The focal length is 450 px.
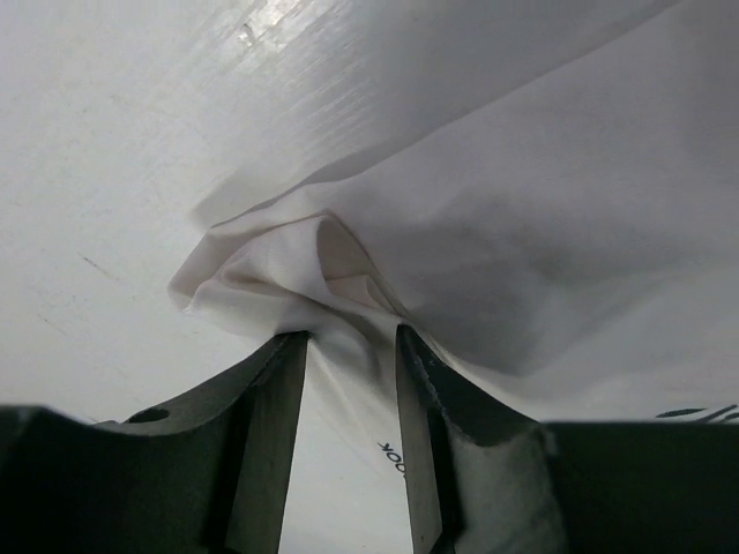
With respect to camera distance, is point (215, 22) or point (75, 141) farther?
point (75, 141)

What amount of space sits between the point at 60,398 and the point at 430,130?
11.29 inches

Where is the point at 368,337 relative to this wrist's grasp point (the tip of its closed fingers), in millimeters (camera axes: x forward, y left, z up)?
(0, -6, -1)

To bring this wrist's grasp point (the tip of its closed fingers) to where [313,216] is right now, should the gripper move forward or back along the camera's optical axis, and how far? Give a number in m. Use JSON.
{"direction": "back", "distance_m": 0.022}

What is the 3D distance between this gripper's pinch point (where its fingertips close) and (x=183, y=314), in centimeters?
7.7

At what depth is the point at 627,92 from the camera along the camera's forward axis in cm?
9.1

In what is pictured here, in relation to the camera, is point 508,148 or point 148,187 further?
point 148,187

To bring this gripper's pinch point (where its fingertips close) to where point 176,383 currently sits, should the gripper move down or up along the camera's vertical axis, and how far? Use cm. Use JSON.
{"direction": "down", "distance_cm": 3.5}

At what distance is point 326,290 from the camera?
0.442ft

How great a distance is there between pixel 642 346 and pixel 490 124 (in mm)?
84

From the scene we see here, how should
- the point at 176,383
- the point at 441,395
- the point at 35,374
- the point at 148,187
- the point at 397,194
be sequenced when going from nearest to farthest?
the point at 441,395 < the point at 397,194 < the point at 148,187 < the point at 176,383 < the point at 35,374

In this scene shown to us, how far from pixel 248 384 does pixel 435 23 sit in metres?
0.08

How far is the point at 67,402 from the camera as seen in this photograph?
27.8 cm

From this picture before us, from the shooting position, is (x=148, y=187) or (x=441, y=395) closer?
(x=441, y=395)

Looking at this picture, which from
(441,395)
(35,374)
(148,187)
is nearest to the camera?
(441,395)

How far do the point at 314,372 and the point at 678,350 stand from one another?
0.12 meters

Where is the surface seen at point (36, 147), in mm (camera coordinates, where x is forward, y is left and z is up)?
(136, 101, 40)

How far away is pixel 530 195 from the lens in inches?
4.27

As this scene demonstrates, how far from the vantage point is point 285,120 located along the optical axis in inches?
4.44

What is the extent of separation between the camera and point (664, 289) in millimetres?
119

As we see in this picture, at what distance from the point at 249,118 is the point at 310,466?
8.54 inches

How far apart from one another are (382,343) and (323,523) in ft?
0.83

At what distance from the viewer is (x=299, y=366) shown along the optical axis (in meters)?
0.14

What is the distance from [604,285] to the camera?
0.12 m

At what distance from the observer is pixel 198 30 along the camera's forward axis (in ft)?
0.33

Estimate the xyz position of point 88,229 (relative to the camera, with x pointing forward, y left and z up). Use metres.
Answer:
(0.158, 0.098, 0.018)

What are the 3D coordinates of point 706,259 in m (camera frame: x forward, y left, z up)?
(0.110, -0.083, 0.005)
